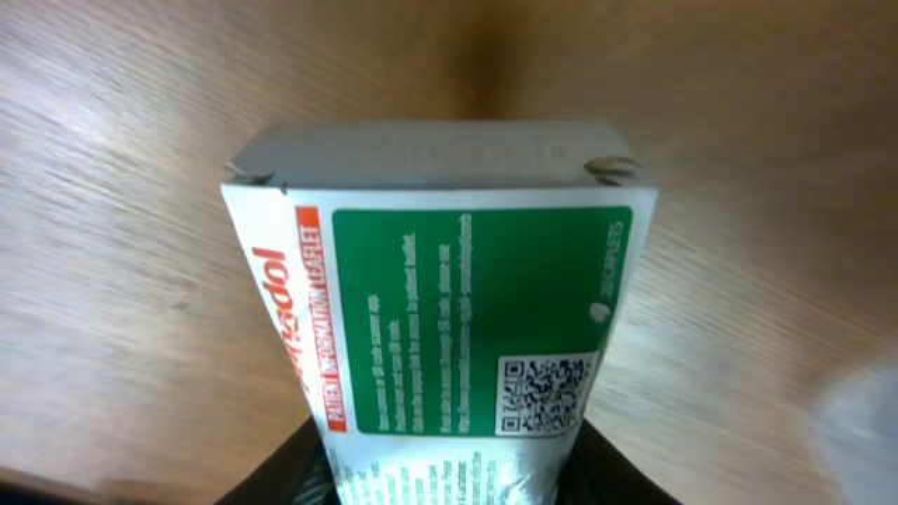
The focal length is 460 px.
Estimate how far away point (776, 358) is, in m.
0.129
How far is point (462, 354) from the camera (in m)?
0.061
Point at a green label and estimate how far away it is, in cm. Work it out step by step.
Pixel: (481, 288)
Edges: (344, 324), (610, 321)
Apparent span = √((610 − 344)² + (324 − 321)²) = 266 px
Real span ≈ 3.4 cm
Distance from the camera = focal length × real span ÷ apparent span = 460 × 3.4 ÷ 266 = 5.9 cm
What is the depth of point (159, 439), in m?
0.182
